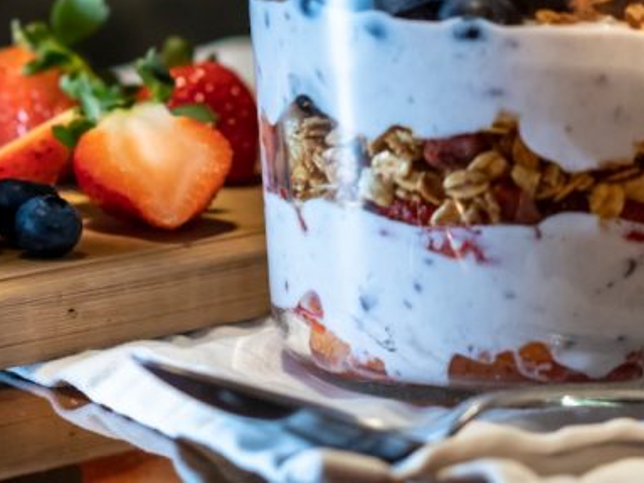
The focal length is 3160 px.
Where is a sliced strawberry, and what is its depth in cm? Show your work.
Position in the image: (152, 165)
Opposite edges: (71, 160), (226, 170)
Size in pixels = √((226 − 71)² + (170 − 160)²) = 155 px
Physical size ≈ 3.0 cm
Distance = focal length × physical size ÷ size in pixels = 3160 × 3.0 ÷ 155 = 61.2 cm
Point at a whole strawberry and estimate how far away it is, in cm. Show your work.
Position in the image: (222, 110)
Opposite edges: (192, 64), (256, 175)
Size in pixels = √((256 − 192)² + (175 − 64)²) = 128 px
Physical size ≈ 2.7 cm
Distance = focal length × physical size ÷ size in pixels = 3160 × 2.7 ÷ 128 = 66.7 cm
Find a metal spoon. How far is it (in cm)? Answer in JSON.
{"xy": [530, 398], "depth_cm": 50.0}
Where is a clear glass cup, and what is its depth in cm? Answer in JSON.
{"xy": [527, 142], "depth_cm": 50.7}
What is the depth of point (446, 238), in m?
0.515
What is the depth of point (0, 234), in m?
0.598
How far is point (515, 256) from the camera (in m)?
0.513
